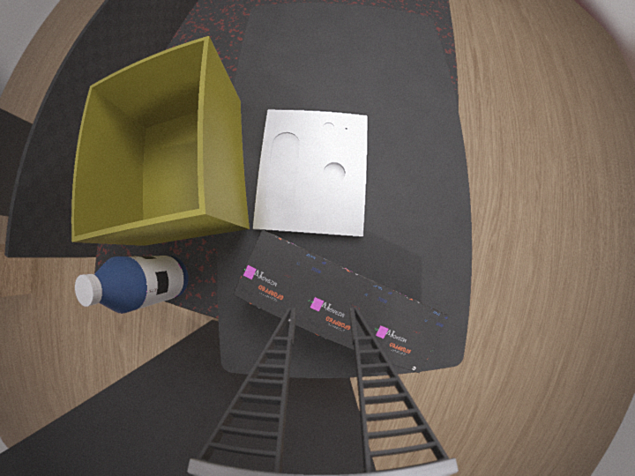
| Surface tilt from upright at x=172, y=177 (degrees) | 90 |
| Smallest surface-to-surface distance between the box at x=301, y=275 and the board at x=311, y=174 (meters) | 0.005 |
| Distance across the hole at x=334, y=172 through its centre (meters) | 0.030 |
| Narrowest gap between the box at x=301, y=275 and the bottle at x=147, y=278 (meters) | 0.099 |
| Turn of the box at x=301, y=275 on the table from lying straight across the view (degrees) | 25 |
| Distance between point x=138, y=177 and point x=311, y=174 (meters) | 0.273 |
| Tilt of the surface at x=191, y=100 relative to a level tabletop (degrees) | 90 |
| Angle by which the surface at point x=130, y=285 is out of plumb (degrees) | 28 |
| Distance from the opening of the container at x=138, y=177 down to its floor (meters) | 0.145 |
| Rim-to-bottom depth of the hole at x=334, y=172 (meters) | 0.010 |
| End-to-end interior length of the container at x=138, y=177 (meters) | 0.195 |
